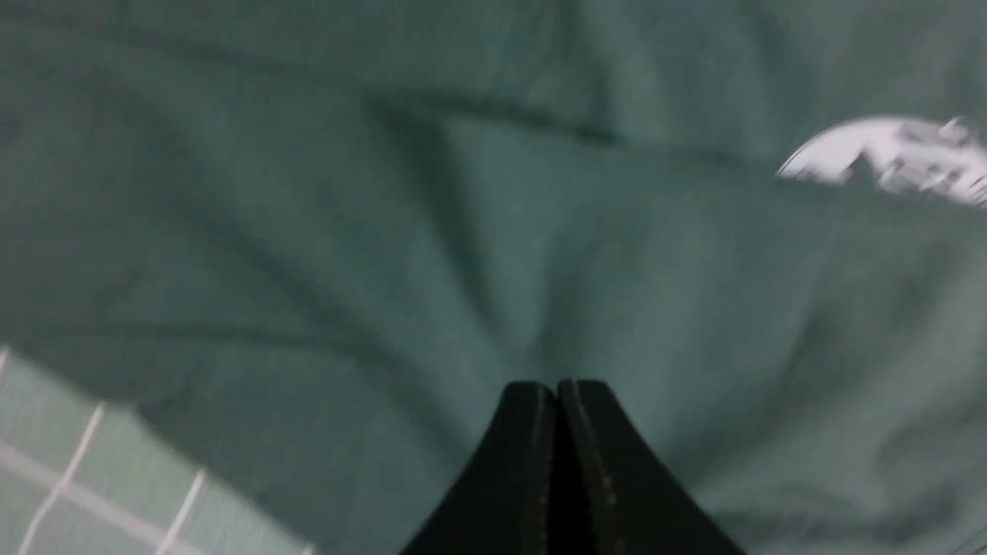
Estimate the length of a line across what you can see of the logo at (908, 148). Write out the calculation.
Physical span ≈ 2.5 cm
Edges: (902, 191), (913, 119)
Span in the image = √((913 − 902)² + (191 − 119)²) = 73 px
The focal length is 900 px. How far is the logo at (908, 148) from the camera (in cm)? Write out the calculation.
Distance = focal length × physical span / span in the image = 900 × 2.5 / 73 = 30.8 cm
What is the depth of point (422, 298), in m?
0.32
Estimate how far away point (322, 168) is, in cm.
33.8
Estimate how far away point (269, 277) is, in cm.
33.2
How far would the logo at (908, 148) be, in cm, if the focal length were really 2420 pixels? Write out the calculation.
Distance = focal length × physical span / span in the image = 2420 × 2.5 / 73 = 82.9 cm
